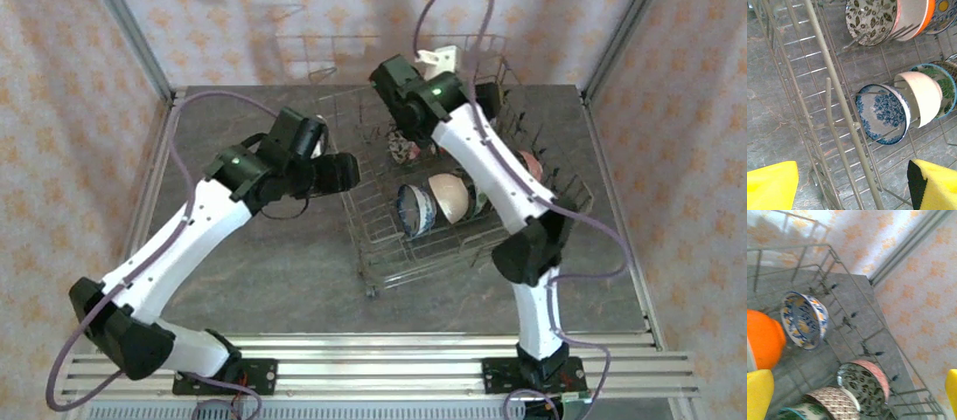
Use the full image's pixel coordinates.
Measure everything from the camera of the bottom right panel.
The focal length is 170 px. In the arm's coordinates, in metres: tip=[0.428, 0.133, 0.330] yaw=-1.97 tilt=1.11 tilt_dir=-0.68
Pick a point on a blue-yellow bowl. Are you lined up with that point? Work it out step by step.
Blue-yellow bowl: pixel (803, 319)
Going straight down, the gripper lands at: (788, 408)
Error right in the picture ≈ 0.002 m
Error up in the picture ≈ 0.182 m
Picture right, in the arm's axes = (cos(yaw), sin(yaw)) = (cos(-1.97), sin(-1.97)) = (-0.389, -0.921)
Picture up, in the arm's axes = (-sin(yaw), cos(yaw)) = (0.921, -0.389)
Move = error right * picture right + error up * picture up = 0.002 * (-0.389, -0.921) + 0.182 * (0.921, -0.389) = (0.167, -0.073) m
New position = tip + move = (0.428, 0.133) + (0.167, -0.073) = (0.595, 0.060) m
Length of the move = sqrt(0.167^2 + (-0.073)^2) = 0.182 m
Lined up (within 0.02 m)? 0.182 >= 0.02, so no
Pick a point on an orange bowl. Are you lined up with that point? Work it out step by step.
Orange bowl: pixel (759, 337)
Going straight down, the gripper lands at: (788, 408)
Error right in the picture ≈ -0.064 m
Error up in the picture ≈ 0.079 m
Picture right, in the arm's axes = (cos(yaw), sin(yaw)) = (cos(-1.97), sin(-1.97)) = (-0.389, -0.921)
Picture up, in the arm's axes = (-sin(yaw), cos(yaw)) = (0.921, -0.389)
Move = error right * picture right + error up * picture up = -0.064 * (-0.389, -0.921) + 0.079 * (0.921, -0.389) = (0.098, 0.028) m
New position = tip + move = (0.428, 0.133) + (0.098, 0.028) = (0.526, 0.161) m
Length of the move = sqrt(0.098^2 + 0.028^2) = 0.102 m
Lined up (within 0.02 m)? 0.102 >= 0.02, so no
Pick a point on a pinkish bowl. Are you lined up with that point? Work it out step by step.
Pinkish bowl: pixel (864, 380)
Going straight down, the gripper lands at: (788, 408)
Error right in the picture ≈ 0.147 m
Error up in the picture ≈ 0.061 m
Picture right, in the arm's axes = (cos(yaw), sin(yaw)) = (cos(-1.97), sin(-1.97)) = (-0.389, -0.921)
Picture up, in the arm's axes = (-sin(yaw), cos(yaw)) = (0.921, -0.389)
Move = error right * picture right + error up * picture up = 0.147 * (-0.389, -0.921) + 0.061 * (0.921, -0.389) = (-0.001, -0.159) m
New position = tip + move = (0.428, 0.133) + (-0.001, -0.159) = (0.427, -0.026) m
Length of the move = sqrt((-0.001)^2 + (-0.159)^2) = 0.159 m
Lined up (within 0.02 m)? 0.159 >= 0.02, so no
